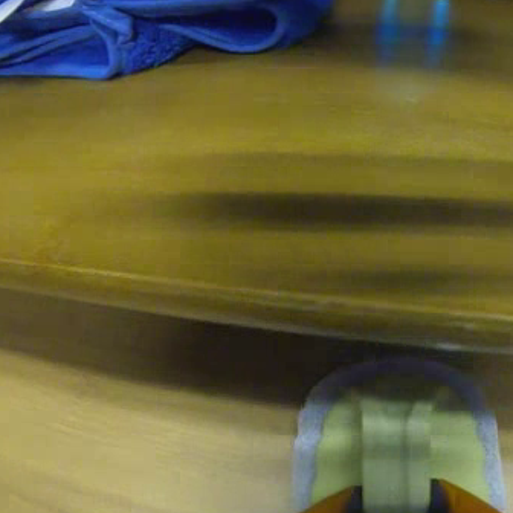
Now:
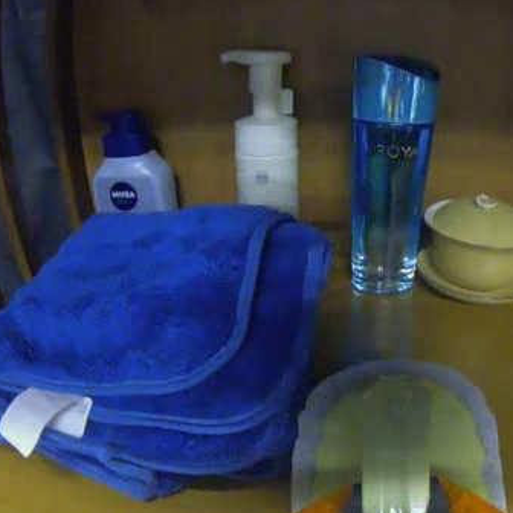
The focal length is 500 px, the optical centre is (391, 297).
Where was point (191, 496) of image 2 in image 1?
[164, 77]
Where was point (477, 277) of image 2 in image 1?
out of view
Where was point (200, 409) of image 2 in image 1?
out of view
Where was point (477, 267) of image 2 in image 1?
out of view
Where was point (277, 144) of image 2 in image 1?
out of view
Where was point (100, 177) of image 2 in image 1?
out of view
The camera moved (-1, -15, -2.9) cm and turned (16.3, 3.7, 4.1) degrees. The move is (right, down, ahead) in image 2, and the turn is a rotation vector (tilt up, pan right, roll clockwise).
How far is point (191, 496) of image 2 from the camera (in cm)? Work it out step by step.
Same point in image 1: (164, 77)
Lens distortion: too large to triangulate
Depth by eye ≈ 20.4 cm
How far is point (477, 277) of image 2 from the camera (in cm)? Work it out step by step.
Same point in image 1: out of view, so can't triangulate
Depth by eye ≈ 34.8 cm
